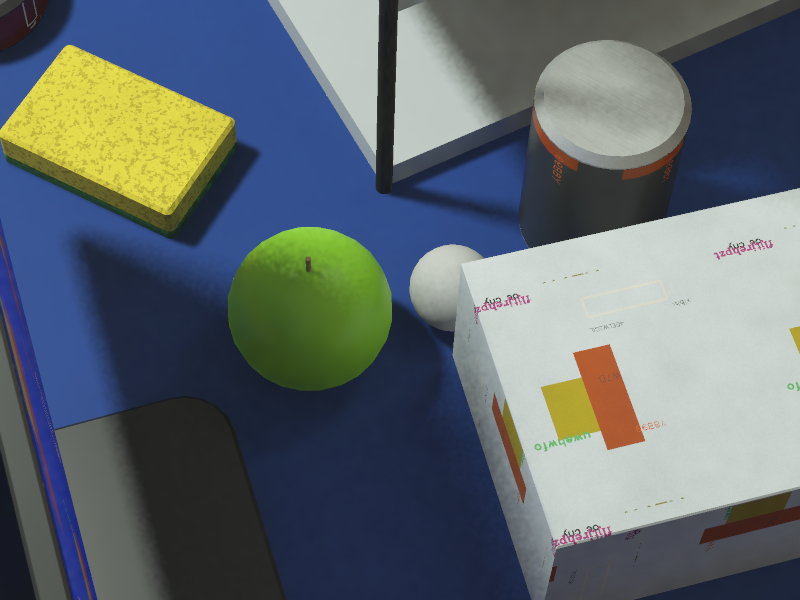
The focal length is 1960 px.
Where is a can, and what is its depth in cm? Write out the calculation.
Pixel: (602, 142)
Opposite edges: (595, 233), (621, 41)
Size in pixels = √((621 − 595)² + (233 − 41)²) = 194 px
Physical size ≈ 9.3 cm
Distance = focal length × physical size / size in pixels = 1960 × 9.3 / 194 = 94.0 cm
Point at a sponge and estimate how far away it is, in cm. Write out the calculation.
Pixel: (119, 141)
Opposite edges: (26, 96), (211, 184)
Size in pixels = √((211 − 26)² + (184 − 96)²) = 205 px
Physical size ≈ 10.6 cm
Distance = focal length × physical size / size in pixels = 1960 × 10.6 / 205 = 101.3 cm
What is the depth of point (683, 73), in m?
1.061
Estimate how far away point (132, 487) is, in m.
0.921
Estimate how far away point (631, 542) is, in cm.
84.3
